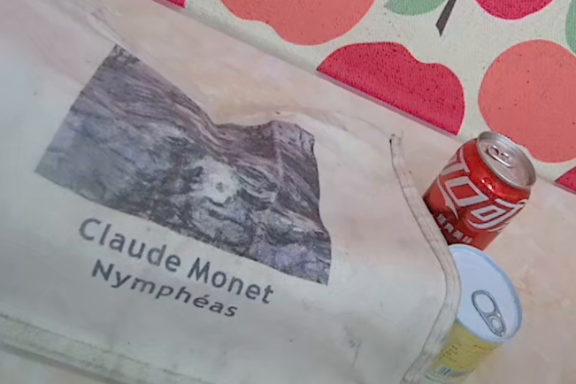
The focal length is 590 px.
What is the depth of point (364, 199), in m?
0.441
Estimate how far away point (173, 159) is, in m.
0.333
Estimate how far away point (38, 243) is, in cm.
28.7
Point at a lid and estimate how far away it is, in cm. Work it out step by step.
Position in the image: (490, 311)
Opposite edges: (482, 252), (492, 341)
Apparent span = √((492 - 482)² + (341 - 252)²) = 90 px
Physical span ≈ 6.5 cm
Distance from the camera = focal length · physical span / apparent span = 590 · 6.5 / 90 = 42.6 cm
